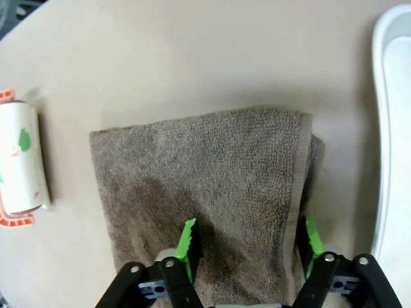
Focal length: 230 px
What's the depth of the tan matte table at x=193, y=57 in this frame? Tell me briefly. 14.8 cm.
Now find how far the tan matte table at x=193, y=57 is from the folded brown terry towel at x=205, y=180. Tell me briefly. About 8.3 cm apart.
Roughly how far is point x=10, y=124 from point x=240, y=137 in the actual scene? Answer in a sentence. The distance is about 19.9 cm.
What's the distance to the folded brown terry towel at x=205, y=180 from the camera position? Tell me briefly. About 13.0 cm from the camera.
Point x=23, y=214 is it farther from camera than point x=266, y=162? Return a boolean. true
